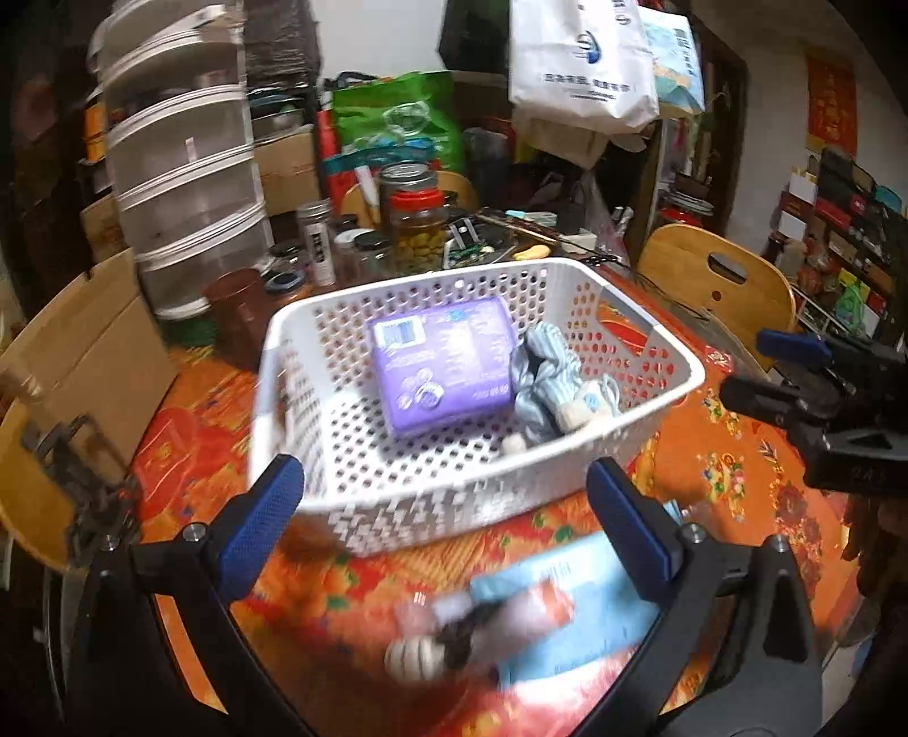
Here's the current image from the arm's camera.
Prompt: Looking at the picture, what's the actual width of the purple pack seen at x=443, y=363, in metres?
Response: 0.110 metres

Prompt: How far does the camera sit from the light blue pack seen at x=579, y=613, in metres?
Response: 0.163 metres

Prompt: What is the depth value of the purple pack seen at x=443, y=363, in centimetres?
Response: 27.5 centimetres

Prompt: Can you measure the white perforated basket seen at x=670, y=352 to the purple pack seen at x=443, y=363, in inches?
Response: 7.2 inches

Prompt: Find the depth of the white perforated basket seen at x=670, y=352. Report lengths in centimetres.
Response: 23.2 centimetres

